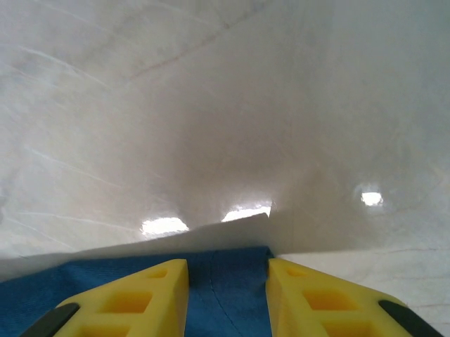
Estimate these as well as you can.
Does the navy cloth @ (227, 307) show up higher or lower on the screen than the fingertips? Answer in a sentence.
In the image, the navy cloth @ (227, 307) appears lower than the fingertips.
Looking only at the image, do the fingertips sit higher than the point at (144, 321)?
Yes.
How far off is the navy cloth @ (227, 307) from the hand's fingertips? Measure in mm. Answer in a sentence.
The fingertips are 20 mm from the navy cloth @ (227, 307).
